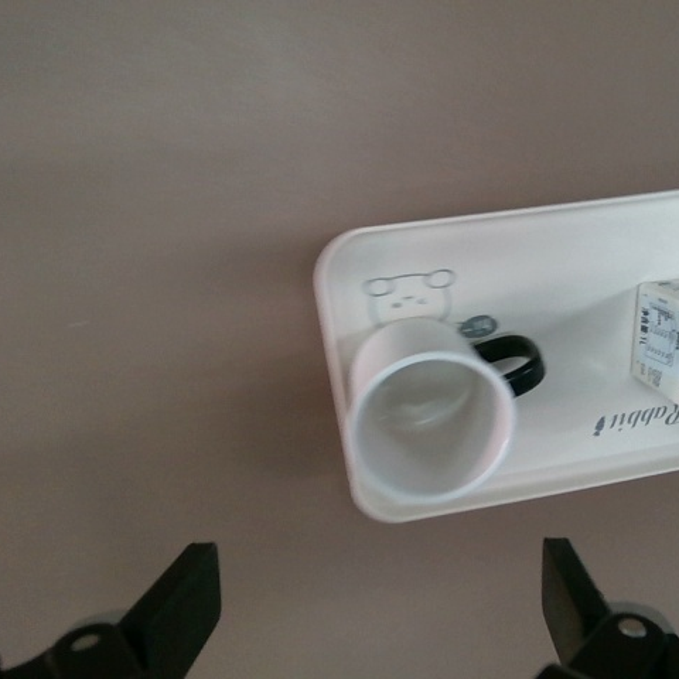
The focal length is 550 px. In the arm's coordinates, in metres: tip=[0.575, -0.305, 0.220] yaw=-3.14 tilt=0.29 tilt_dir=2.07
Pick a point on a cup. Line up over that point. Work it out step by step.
Cup: at (432, 413)
Where the gripper would land: (357, 331)
Offset right in the image ~ 0.051 m
Offset up in the image ~ -0.067 m
Image right, in the arm's axes = (cos(yaw), sin(yaw)) = (cos(-3.14), sin(-3.14)) = (-1.000, -0.002)
Image up, in the arm's axes = (-sin(yaw), cos(yaw)) = (0.002, -1.000)
Move = offset right * image right + offset up * image up = 0.051 * (-1.000, -0.002) + (-0.067) * (0.002, -1.000) = (-0.051, 0.067) m
Target = tip + move = (0.575, -0.305) + (-0.051, 0.067) = (0.524, -0.238) m
Length of the move = sqrt((-0.051)**2 + 0.067**2) = 0.084 m
Lined up already (within 0.02 m)? 0.084 >= 0.02, so no
